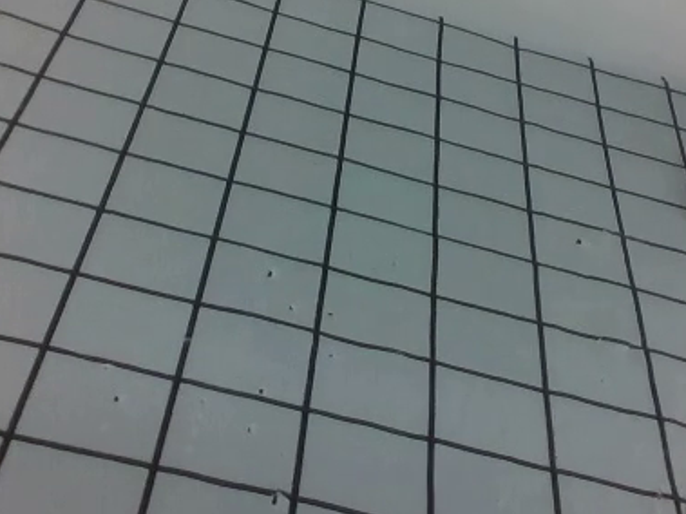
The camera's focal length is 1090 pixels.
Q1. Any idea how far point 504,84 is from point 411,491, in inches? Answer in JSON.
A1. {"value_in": 12.7}

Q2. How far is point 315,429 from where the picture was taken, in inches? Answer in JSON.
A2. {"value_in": 15.9}

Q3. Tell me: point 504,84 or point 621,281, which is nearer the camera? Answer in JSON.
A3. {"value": "point 621,281"}

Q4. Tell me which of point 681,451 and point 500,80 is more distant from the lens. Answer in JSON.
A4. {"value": "point 500,80"}

